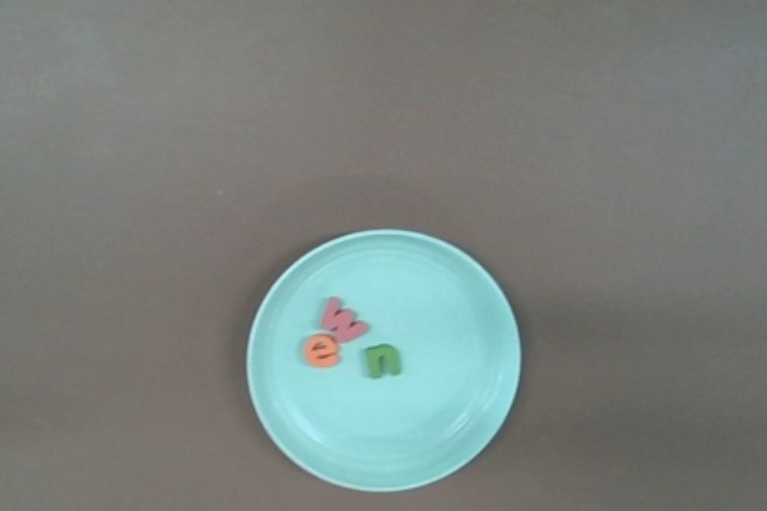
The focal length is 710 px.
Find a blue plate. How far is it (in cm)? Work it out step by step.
Position in the image: (440, 342)
Edges: (248, 360), (520, 360)
Apparent size = 520 - 248 = 272 px
Actual size ≈ 19.8 cm
Distance from the camera = focal length · actual size / apparent size = 710 · 19.8 / 272 = 51.7 cm
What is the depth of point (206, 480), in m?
0.57
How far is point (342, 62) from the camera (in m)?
0.48
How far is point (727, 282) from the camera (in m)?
0.52
